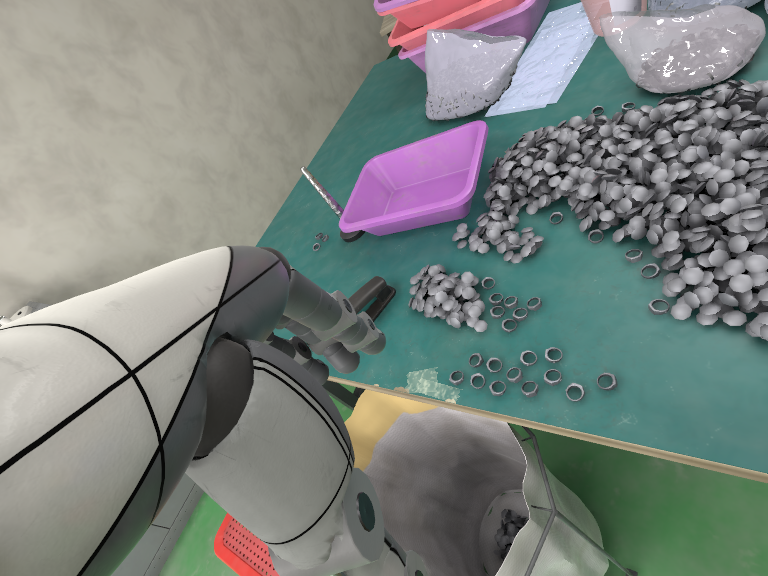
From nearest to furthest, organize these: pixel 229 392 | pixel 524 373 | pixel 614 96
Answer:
pixel 229 392, pixel 524 373, pixel 614 96

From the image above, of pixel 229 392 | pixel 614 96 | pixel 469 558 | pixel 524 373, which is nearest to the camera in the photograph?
pixel 229 392

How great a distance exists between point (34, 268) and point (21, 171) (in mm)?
394

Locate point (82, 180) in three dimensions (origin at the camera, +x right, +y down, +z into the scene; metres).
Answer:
(-1.337, -0.477, 1.830)

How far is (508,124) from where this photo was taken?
34.60 inches

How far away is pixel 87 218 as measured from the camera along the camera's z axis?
1847 millimetres

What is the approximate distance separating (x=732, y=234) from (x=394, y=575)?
1.806ft

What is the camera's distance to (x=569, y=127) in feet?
2.358

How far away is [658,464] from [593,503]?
0.185 meters

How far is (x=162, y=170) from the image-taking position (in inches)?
82.15

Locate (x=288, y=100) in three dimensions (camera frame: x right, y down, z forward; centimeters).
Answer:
(-61.8, -121.3, 267.1)

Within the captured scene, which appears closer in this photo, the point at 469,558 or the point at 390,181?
the point at 390,181

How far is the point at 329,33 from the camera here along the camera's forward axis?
9.619 ft

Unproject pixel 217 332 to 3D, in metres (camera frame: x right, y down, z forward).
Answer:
(-0.034, 0.009, 0.085)

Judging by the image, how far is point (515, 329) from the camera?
57.9cm

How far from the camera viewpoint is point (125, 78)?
76.90 inches

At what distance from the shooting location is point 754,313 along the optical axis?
437mm

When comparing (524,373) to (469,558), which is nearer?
(524,373)

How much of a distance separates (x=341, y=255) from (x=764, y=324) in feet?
2.329

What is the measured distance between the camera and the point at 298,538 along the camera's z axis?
0.090 meters

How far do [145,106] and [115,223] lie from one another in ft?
1.971

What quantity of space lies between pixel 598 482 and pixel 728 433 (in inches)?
31.29
